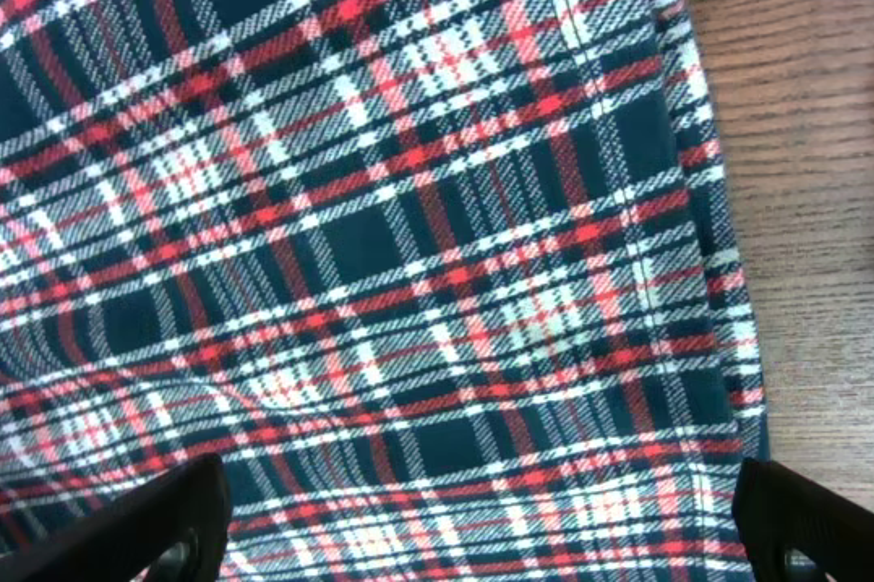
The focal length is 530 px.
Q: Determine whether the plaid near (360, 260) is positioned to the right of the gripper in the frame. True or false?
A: false
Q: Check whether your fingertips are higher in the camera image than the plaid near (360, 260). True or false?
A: false
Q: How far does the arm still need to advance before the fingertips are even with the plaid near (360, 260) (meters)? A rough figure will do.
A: 0.07 m
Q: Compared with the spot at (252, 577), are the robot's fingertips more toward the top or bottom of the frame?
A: top
